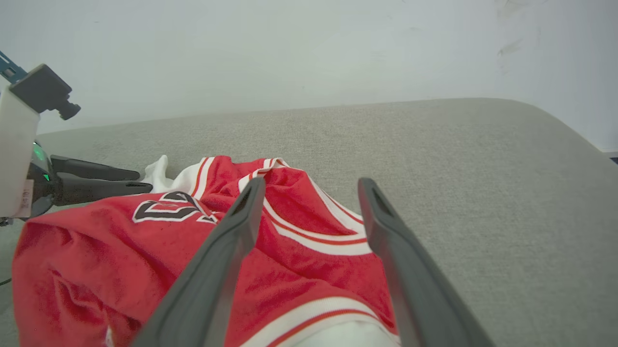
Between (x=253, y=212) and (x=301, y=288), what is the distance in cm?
9.0

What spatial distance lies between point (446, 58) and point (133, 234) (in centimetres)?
60.0

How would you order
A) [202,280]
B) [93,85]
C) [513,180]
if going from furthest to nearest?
[93,85]
[513,180]
[202,280]

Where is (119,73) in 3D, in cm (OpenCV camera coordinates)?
(-44.3, -23.2, 54.1)

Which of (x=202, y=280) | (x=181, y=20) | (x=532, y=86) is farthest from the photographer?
(x=532, y=86)

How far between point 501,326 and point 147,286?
22.5 centimetres

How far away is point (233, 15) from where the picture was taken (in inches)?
17.96

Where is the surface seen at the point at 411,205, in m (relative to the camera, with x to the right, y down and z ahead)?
(0.097, 0.032, 0.219)

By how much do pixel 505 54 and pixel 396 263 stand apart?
624mm

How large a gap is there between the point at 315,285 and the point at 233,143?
232 millimetres

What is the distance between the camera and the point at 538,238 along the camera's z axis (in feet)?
0.607

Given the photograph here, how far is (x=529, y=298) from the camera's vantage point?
155mm

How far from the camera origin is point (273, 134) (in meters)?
0.335

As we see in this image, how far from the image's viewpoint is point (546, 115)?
1.110 feet

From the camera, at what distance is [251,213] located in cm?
8.7

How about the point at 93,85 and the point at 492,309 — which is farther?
the point at 93,85

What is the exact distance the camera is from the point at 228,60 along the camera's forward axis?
0.512 metres

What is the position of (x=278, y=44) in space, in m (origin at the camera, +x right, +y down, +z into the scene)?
(-0.060, -0.264, 0.487)

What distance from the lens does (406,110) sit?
0.363m

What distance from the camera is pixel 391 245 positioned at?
7.5 centimetres

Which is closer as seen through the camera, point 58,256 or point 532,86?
point 58,256

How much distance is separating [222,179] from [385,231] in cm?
20.6

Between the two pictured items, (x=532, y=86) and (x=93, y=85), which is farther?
(x=93, y=85)
